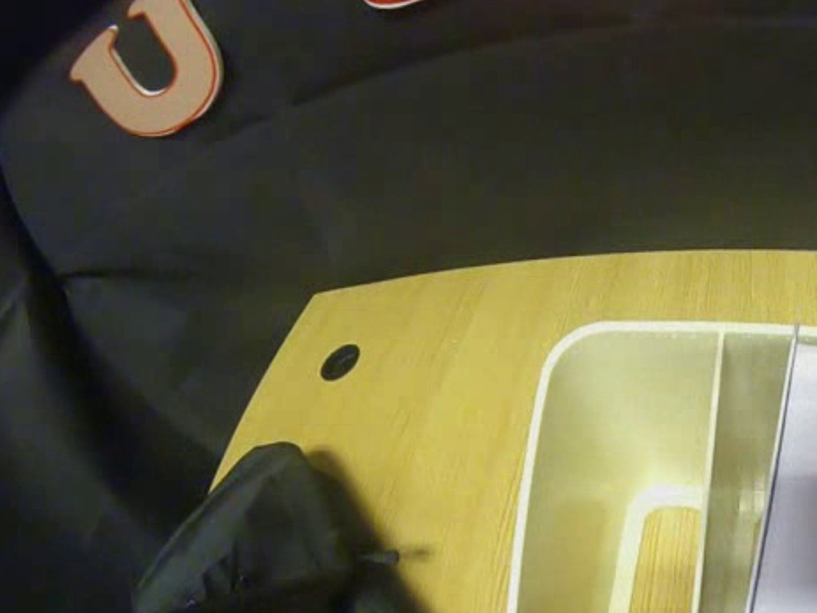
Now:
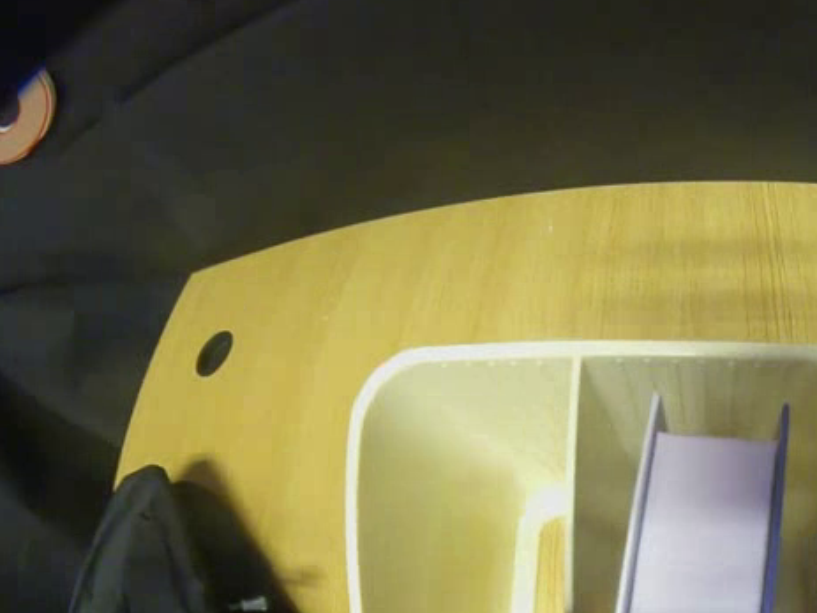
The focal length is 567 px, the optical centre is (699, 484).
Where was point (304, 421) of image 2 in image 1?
[429, 423]
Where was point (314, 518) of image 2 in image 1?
[433, 503]
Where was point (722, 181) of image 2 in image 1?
[802, 248]
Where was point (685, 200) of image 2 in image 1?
[771, 264]
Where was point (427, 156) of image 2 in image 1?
[561, 210]
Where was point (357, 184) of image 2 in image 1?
[493, 228]
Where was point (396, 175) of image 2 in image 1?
[530, 224]
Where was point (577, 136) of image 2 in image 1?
[689, 204]
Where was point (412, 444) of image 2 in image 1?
[572, 407]
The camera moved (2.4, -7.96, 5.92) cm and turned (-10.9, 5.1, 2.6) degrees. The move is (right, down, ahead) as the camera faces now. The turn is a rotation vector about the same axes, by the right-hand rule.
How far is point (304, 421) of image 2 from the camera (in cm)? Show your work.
Match in image 1: (429, 423)
Lens distortion: too large to triangulate
Depth ≈ 37.0 cm
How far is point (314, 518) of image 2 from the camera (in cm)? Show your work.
Match in image 1: (433, 503)
Lens distortion: too large to triangulate
Depth ≈ 35.0 cm
